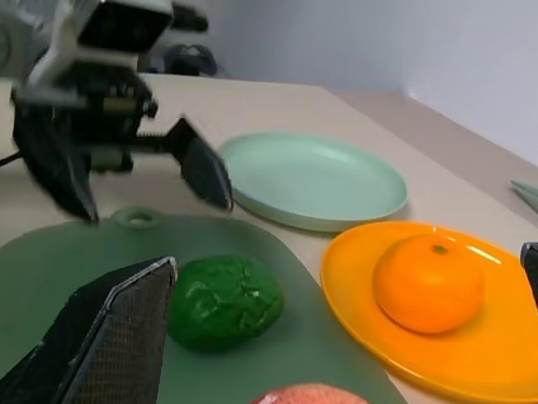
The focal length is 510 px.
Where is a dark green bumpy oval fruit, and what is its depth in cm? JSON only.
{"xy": [226, 303], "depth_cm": 26.2}
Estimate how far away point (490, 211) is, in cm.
56.8
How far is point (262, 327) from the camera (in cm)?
27.5
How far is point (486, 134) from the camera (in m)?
0.853
